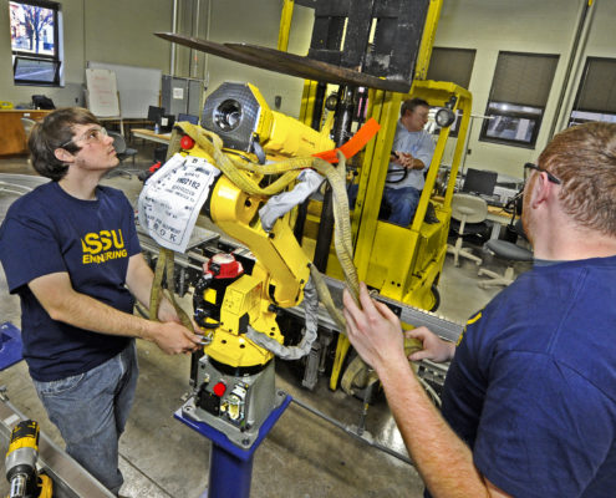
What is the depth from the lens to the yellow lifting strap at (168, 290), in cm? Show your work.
Opposite edges: (166, 249), (188, 329)
Real size across the line of sight ~ 30.3 cm
Apparent size = sqrt((188 - 166)**2 + (329 - 249)**2) = 83 px
Focal length ~ 400 px
Distance = focal length * real size / apparent size = 400 * 30.3 / 83 = 146.0 cm
